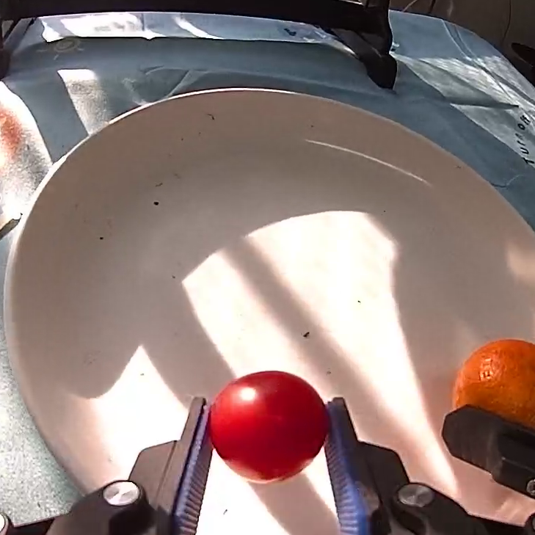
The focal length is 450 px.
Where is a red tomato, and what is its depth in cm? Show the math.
Pixel: (268, 420)
Edge pixels: (227, 464), (308, 384)
Span in the image = √((308 − 227)² + (464 − 384)²) = 114 px
True span ≈ 2.9 cm
Distance = focal length × true span ÷ span in the image = 450 × 2.9 ÷ 114 = 11.4 cm
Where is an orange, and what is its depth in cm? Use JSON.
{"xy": [513, 380], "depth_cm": 14.6}
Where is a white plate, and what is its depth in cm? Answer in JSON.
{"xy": [215, 238], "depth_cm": 20.7}
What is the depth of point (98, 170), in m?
0.192
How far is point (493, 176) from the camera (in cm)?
31.0
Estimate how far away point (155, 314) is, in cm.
17.6
